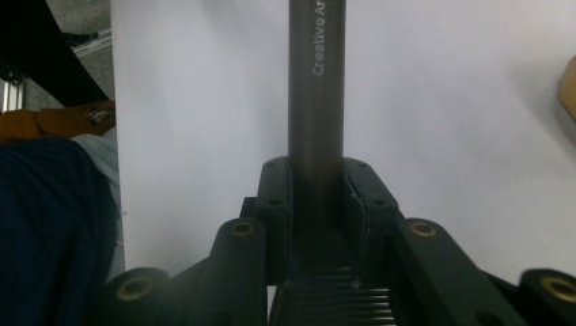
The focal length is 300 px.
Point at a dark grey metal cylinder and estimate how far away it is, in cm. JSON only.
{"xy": [317, 15], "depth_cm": 7.4}
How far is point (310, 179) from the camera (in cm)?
8.3
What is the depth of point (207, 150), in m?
0.212
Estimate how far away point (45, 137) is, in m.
0.357
